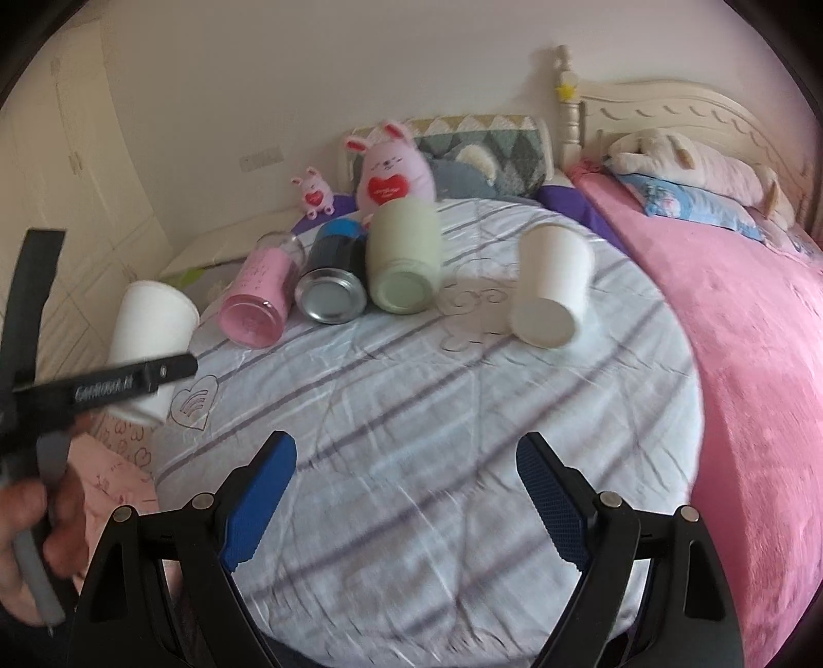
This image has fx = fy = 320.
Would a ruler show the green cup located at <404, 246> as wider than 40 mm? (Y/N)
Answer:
Y
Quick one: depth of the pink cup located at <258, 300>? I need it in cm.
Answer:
The range from the camera to the pink cup located at <258, 300> is 25 cm.
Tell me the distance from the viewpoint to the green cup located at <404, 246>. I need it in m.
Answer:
Looking through the camera, the green cup located at <404, 246> is about 0.25 m away.
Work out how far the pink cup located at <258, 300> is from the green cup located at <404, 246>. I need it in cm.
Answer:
A straight line from the pink cup located at <258, 300> to the green cup located at <404, 246> would be 13 cm long.
